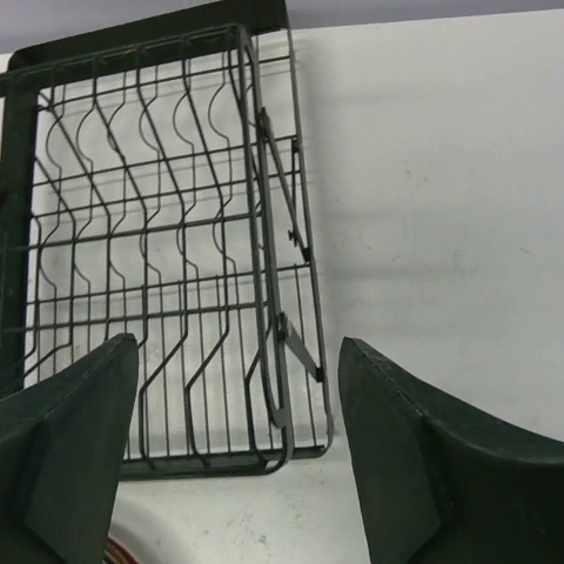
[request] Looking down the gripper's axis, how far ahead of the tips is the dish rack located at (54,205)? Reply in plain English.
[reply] The along-axis distance from the fingertips to the dish rack located at (54,205) works out to 12.5 inches.
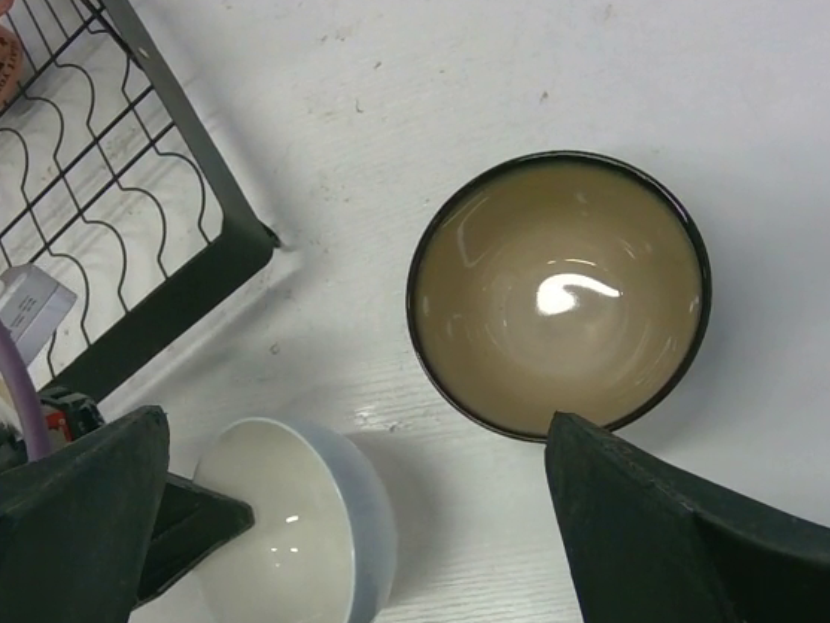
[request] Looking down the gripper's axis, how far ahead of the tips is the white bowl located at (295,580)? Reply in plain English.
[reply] The along-axis distance from the fingertips to the white bowl located at (295,580) works out to 1.5 inches.
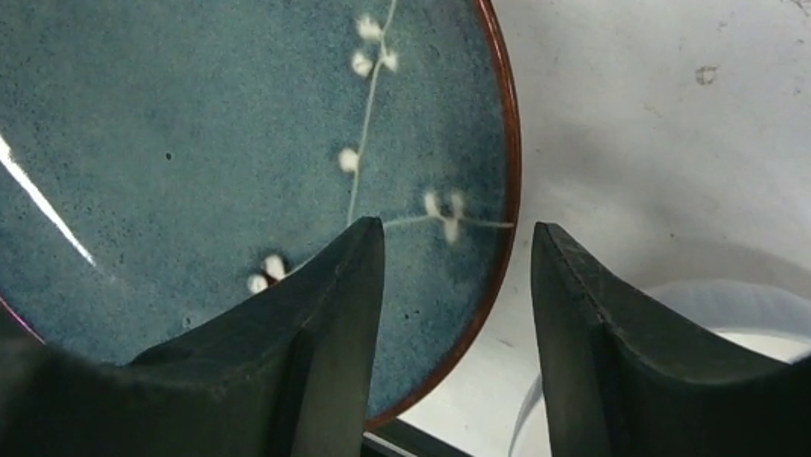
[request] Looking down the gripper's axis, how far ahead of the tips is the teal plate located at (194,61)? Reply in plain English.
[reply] The along-axis distance from the fingertips to the teal plate located at (194,61) works out to 3.0 inches.
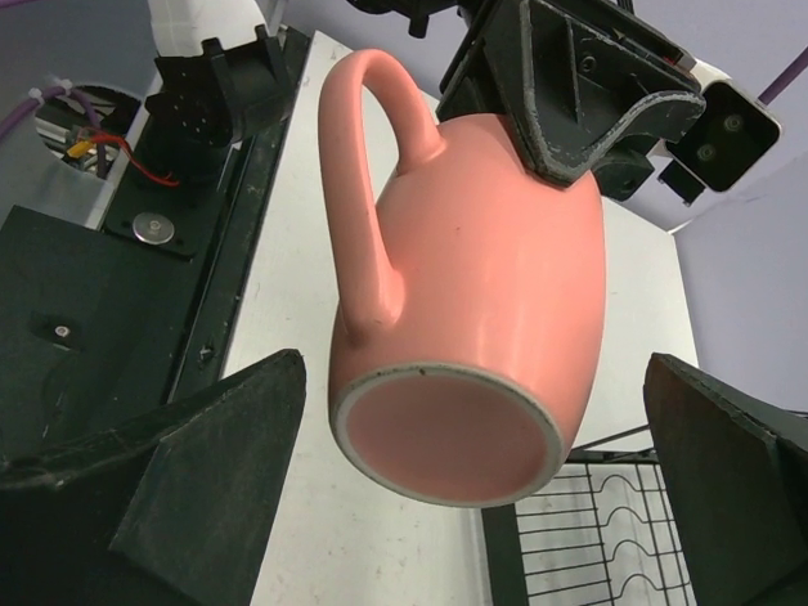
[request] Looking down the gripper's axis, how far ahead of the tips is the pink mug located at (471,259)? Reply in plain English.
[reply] The along-axis distance from the fingertips to the pink mug located at (471,259) works out to 0.4 inches.
